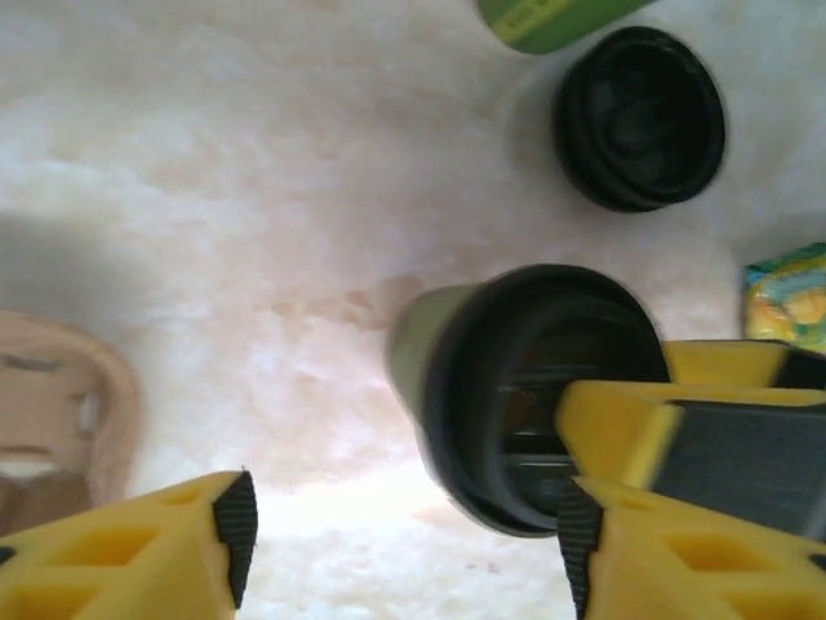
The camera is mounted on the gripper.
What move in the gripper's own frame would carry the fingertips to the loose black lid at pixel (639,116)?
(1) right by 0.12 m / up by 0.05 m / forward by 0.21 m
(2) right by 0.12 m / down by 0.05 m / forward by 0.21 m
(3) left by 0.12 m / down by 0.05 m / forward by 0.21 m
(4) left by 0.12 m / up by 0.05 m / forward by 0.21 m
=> 1
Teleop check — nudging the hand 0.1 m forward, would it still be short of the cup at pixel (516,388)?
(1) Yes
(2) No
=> 2
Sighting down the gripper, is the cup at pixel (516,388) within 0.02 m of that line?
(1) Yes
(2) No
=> 2
